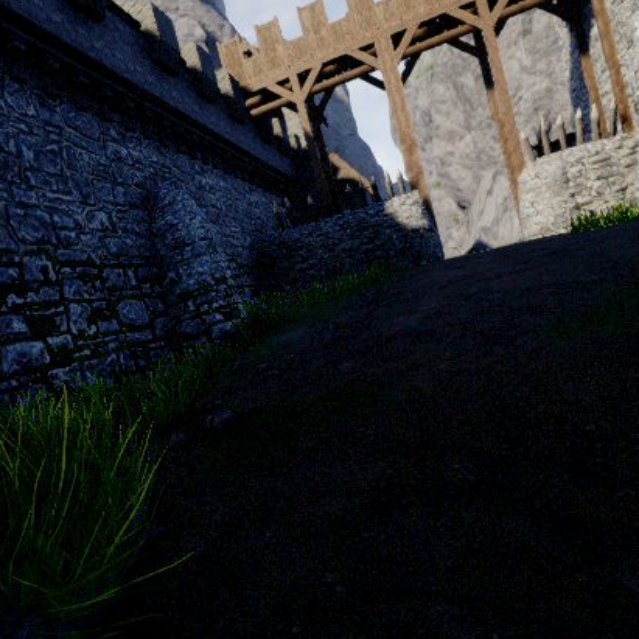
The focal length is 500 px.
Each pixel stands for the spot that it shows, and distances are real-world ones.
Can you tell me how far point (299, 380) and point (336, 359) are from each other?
32.4 inches

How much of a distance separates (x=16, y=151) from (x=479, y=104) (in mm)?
51307

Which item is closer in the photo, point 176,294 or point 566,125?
point 176,294

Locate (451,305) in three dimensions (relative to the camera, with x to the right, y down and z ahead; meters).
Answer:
(2.51, -0.26, 9.66)

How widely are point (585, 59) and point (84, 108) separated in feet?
67.1

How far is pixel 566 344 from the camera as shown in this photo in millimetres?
5851

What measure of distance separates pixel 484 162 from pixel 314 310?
46272 mm

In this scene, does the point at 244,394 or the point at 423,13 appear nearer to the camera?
the point at 244,394

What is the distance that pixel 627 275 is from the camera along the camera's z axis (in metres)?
7.96

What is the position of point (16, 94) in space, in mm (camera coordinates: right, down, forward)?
(-6551, -4855, 10515)

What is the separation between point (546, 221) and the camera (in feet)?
64.6

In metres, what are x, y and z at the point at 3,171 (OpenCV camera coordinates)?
(-6.30, -2.94, 9.67)

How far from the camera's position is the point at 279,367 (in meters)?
8.65

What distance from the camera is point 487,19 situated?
66.4ft

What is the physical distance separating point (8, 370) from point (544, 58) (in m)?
48.7

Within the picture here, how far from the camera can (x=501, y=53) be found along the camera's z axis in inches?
1851

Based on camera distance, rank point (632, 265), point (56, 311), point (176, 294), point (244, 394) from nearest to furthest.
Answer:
point (244, 394) → point (632, 265) → point (56, 311) → point (176, 294)

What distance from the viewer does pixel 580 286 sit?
817 cm

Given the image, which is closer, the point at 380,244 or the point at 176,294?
the point at 176,294

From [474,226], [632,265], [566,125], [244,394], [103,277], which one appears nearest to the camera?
[244,394]

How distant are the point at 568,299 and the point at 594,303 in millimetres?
641

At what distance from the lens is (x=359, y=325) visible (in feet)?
33.9

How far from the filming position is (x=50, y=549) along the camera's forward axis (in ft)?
7.38
